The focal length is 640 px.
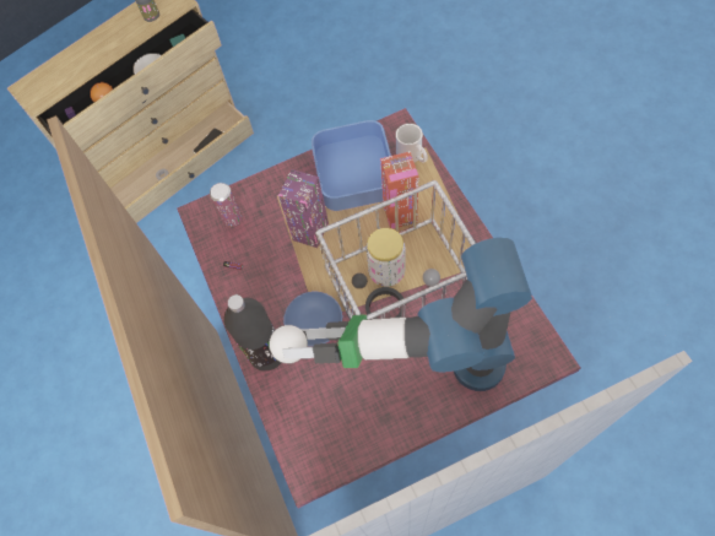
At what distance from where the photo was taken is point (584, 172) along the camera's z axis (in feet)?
8.71

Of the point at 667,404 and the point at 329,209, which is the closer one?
the point at 329,209

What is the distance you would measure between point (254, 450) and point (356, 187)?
90.3 cm

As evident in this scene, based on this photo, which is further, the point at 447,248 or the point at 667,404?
the point at 667,404

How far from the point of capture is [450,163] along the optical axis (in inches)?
107.18

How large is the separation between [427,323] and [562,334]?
146.6 cm

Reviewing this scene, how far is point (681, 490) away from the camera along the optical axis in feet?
6.89

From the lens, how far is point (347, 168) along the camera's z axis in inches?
68.22

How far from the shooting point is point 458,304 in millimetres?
1025

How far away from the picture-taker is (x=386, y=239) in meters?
1.47

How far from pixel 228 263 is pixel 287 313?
22.1 cm

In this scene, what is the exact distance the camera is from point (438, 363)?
1.02 meters

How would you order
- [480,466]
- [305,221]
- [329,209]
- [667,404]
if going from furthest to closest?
[667,404], [329,209], [305,221], [480,466]

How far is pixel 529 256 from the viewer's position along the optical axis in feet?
8.22

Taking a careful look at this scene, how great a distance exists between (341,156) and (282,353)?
2.607 ft

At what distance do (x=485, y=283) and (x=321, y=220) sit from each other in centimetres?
68.3

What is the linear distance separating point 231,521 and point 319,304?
538mm

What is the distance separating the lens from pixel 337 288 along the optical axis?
4.961 ft

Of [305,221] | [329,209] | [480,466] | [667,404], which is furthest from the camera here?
[667,404]

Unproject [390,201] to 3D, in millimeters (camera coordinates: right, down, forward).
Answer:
(75, -151, 1466)

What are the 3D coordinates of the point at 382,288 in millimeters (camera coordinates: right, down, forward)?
(59, 50, 1544)

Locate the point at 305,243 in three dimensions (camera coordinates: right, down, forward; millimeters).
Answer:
(-132, -63, 1633)
